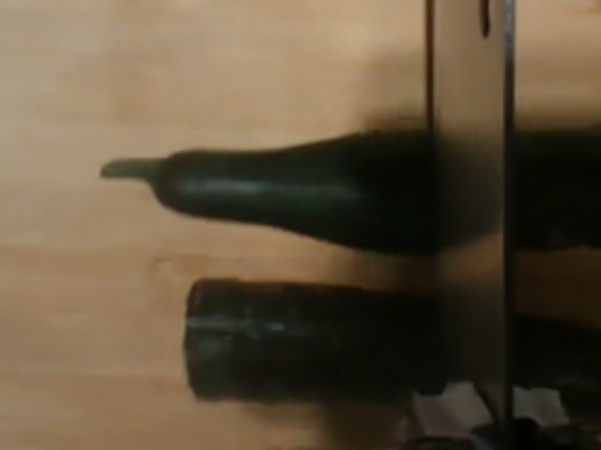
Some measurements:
Query: What's the range from the camera to the surface at (178, 192)? Measure in cm. Answer in JSON.
Result: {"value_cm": 30.6}
Query: What distance separates the surface at (125, 278) from the surface at (563, 238)? Measure in cm. Answer in JSON.
Result: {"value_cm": 13.2}
Query: Does the surface at (283, 228) fall at a range of less than 20 cm from the camera? Answer in JSON.
Result: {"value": false}
Query: What's the length of the vector from the surface at (228, 439) to the surface at (178, 192)? Measure in cm. Answer in JSON.
Result: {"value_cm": 8.7}
Query: Give the depth of the surface at (125, 278) relative to the camera. Measure in cm. Answer in JSON.
Result: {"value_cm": 33.6}
Query: What's the length of the vector from the surface at (137, 178) to the surface at (25, 27)? Measure in cm. Answer in JSON.
Result: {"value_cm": 5.6}
Query: Where along the depth axis is the surface at (228, 439), counting from the camera? Measure in cm. Answer in JSON.
Result: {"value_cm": 34.6}
